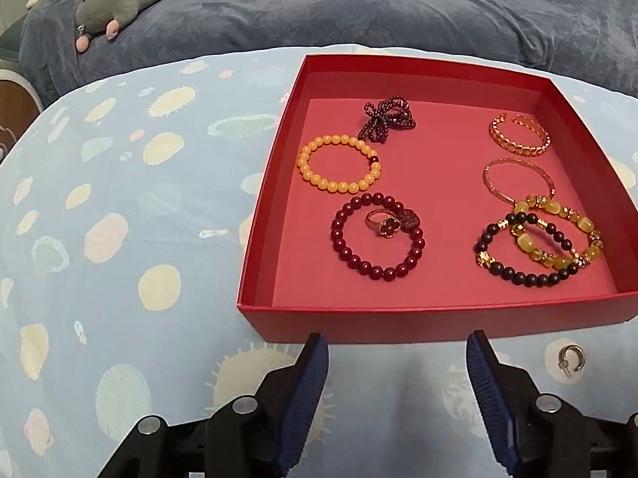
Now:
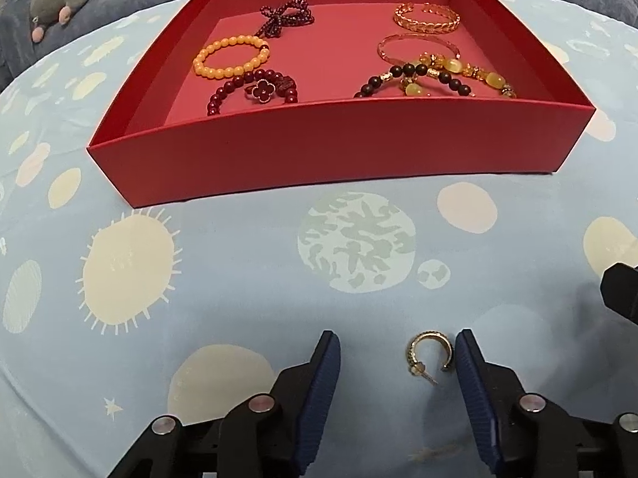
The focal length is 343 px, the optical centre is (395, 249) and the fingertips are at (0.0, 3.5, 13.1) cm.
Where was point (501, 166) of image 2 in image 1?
[591, 323]
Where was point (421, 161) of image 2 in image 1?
[536, 327]
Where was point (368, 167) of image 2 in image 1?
[501, 333]
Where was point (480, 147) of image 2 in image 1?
[585, 318]
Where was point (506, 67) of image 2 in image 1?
[592, 205]
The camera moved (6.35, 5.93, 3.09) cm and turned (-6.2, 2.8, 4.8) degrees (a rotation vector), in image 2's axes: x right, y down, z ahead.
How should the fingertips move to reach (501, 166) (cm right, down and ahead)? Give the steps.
Match in image 1: (591, 323)
Lens distortion: too large to triangulate
Depth by eye: about 16.6 cm
Right of the camera: about 5.4 cm
Down from the camera: about -4.3 cm
From the fingertips = (right, down, depth) - fingertips = (5.4, -4.3, 16.6) - (0.0, 3.5, 13.1) = (5.4, -7.8, 3.5) cm
If I closed now, would that point be between the fingertips? no
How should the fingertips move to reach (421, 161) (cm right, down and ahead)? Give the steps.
Match in image 1: (536, 327)
Lens distortion: too large to triangulate
Depth by eye: about 15.6 cm
Right of the camera = (x - centre x) * depth / focal length = (421 - 395) * 15.6 / 343 = 1.2 cm
Down from the camera = (y - centre y) * depth / focal length = (161 - 249) * 15.6 / 343 = -4.0 cm
From the fingertips = (right, down, depth) - fingertips = (1.2, -4.0, 15.6) - (0.0, 3.5, 13.1) = (1.2, -7.5, 2.5) cm
If I closed now, would that point be between the fingertips? no
